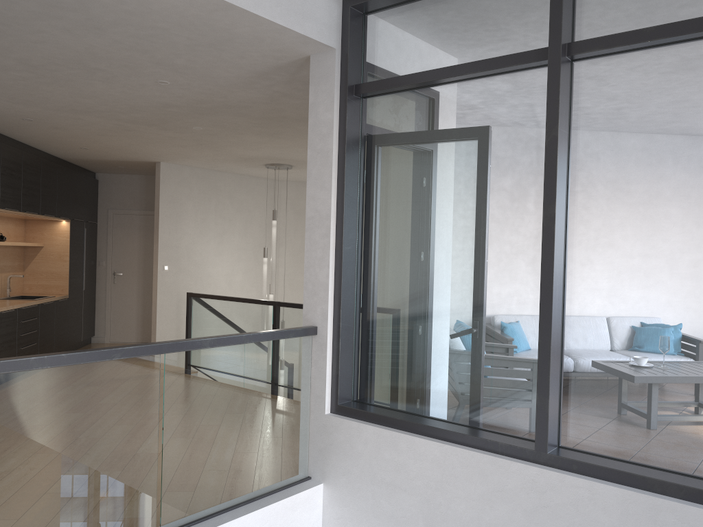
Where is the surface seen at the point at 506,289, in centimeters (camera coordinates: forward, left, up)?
(299, -76, -13)

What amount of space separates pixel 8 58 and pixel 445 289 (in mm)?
3090

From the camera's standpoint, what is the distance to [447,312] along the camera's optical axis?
3.20 metres

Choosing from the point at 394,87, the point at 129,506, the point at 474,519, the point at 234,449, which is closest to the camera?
the point at 129,506

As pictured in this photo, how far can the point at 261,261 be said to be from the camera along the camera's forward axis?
9667mm

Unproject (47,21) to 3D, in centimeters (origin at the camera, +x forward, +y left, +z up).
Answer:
(319, 159, 127)

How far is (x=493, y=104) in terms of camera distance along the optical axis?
3045 mm

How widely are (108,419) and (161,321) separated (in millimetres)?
5921

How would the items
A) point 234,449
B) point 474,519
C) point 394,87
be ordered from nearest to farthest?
point 474,519 → point 234,449 → point 394,87

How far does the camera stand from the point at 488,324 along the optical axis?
305 cm

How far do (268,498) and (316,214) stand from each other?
62.9 inches

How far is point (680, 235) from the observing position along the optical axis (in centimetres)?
251

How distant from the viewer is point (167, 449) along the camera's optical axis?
9.23ft

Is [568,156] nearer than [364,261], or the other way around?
[568,156]

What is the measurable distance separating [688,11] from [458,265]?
4.89ft

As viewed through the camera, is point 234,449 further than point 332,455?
No

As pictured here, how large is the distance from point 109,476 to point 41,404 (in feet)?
1.51

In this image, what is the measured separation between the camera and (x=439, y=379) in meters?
3.23

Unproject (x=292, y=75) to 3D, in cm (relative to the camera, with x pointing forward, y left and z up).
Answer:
(404, 39, 124)

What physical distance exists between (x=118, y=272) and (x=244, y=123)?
5163 mm

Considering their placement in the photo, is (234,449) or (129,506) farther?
(234,449)

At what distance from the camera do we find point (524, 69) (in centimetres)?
295

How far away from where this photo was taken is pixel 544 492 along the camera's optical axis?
8.84 ft
